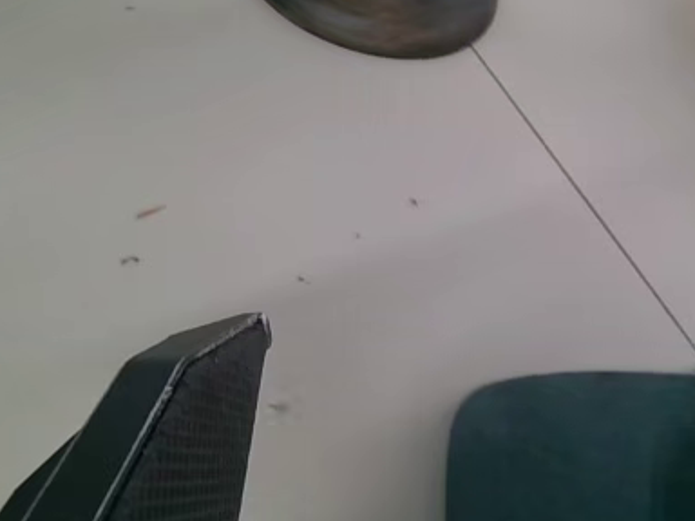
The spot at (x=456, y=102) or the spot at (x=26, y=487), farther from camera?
spot at (x=456, y=102)
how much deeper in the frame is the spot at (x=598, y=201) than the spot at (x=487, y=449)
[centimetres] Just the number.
11.2
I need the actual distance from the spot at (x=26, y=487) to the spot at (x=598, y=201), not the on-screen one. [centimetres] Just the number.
35.4
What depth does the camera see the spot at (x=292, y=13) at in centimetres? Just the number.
36.8
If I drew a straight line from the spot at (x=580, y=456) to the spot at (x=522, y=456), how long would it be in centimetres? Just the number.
2.2
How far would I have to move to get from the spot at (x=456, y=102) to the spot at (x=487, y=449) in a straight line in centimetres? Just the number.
19.6
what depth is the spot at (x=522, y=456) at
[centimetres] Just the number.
26.0
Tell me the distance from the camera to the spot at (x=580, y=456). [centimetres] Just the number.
25.9
